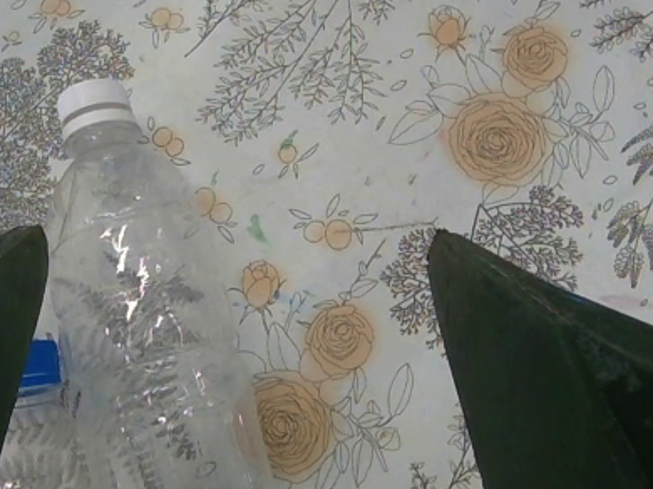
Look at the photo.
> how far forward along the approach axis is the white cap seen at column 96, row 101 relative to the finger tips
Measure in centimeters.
10.6 cm ahead.
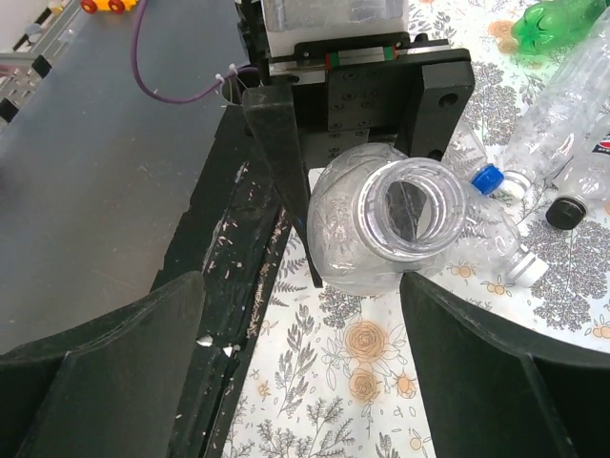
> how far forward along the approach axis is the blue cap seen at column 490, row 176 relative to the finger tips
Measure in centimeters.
21.7 cm ahead.
